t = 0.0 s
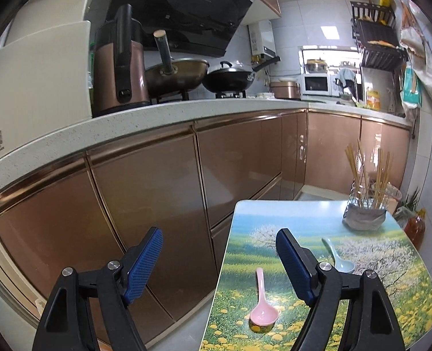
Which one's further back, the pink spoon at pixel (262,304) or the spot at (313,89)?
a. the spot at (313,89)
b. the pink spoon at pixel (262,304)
a

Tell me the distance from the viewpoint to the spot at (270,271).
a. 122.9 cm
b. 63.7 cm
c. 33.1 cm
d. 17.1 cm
c

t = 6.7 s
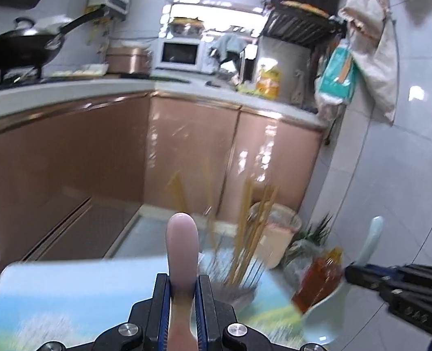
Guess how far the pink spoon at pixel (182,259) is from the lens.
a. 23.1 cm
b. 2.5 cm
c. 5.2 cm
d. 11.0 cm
d

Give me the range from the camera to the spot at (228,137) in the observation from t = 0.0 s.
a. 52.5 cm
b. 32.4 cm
a

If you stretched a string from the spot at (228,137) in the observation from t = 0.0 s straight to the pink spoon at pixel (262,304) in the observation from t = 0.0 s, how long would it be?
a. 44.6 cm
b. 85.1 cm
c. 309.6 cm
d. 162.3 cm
a

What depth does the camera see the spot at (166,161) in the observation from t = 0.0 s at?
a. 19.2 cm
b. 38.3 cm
b

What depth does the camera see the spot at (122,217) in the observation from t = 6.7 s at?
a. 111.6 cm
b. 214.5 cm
a

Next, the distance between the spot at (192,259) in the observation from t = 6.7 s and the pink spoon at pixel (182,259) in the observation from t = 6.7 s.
0.5 cm

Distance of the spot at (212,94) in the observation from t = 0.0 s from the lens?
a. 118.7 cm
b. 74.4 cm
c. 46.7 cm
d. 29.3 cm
a

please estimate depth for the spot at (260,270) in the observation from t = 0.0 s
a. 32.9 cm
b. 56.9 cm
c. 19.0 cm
a

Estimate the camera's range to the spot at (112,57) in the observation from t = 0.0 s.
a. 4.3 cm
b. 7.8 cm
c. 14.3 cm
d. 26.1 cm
d

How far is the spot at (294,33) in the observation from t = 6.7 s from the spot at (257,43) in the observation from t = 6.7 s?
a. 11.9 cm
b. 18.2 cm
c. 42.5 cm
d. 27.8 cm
c

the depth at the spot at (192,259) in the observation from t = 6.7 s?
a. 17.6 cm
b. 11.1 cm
b

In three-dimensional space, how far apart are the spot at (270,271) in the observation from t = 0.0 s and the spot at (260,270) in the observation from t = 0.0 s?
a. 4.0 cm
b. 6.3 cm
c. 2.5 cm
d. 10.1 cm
c

